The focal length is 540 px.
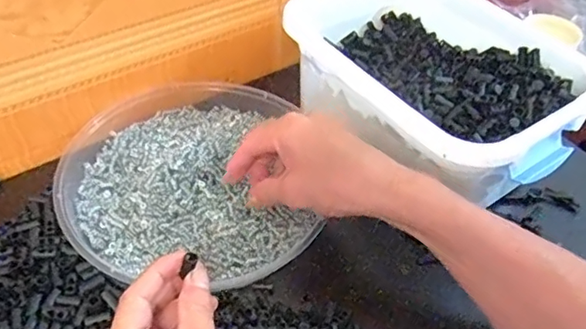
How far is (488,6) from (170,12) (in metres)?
0.305

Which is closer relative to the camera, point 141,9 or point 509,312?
point 509,312

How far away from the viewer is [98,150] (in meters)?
0.507

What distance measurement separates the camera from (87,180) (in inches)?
18.91

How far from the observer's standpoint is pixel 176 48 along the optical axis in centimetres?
52.2

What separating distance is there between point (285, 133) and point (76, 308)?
202mm

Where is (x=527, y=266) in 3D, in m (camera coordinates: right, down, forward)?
(0.152, 0.066, 0.349)

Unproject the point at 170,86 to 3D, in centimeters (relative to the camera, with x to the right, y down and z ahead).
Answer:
(-12.3, -7.9, 53.9)

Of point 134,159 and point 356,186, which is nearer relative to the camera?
point 356,186

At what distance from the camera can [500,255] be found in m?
0.351

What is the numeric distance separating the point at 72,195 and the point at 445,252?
309 mm

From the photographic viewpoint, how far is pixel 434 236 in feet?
1.197

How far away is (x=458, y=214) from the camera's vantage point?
0.359 meters

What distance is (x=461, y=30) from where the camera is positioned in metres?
0.552

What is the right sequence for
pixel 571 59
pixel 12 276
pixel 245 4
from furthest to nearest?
pixel 245 4
pixel 571 59
pixel 12 276

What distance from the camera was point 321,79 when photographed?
496 millimetres

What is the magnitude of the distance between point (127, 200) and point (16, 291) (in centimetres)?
10.6

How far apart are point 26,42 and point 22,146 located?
10.1cm

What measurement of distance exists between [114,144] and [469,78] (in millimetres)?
335

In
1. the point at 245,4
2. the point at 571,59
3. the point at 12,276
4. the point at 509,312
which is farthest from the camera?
the point at 245,4

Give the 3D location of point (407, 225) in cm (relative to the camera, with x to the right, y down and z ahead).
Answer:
(7.8, 4.2, 36.9)

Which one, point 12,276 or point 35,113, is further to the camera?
point 35,113

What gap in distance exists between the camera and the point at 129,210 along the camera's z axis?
1.468 ft
